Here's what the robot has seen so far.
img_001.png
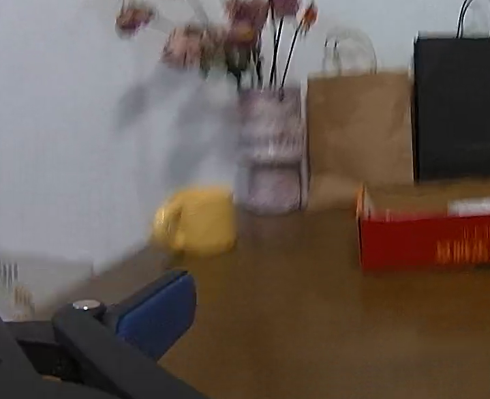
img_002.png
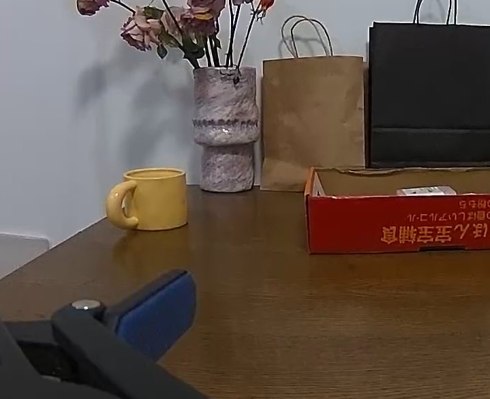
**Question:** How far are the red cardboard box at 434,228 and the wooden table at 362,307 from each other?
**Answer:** 18.3 centimeters

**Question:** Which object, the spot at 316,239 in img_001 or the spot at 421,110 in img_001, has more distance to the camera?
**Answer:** the spot at 421,110 in img_001

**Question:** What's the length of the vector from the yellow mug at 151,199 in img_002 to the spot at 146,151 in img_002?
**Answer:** 44.2 centimeters

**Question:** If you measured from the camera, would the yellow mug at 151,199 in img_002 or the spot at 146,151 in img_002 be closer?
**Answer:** the yellow mug at 151,199 in img_002

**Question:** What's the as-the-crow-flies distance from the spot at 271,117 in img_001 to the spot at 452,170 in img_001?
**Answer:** 35.1 centimeters

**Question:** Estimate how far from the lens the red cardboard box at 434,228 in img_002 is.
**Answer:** 57.5 centimeters

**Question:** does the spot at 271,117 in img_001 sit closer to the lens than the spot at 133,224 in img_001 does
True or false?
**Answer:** true

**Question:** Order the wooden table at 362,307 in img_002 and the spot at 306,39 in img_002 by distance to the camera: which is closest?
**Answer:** the wooden table at 362,307 in img_002

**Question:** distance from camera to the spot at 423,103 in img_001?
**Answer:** 87.6 centimeters

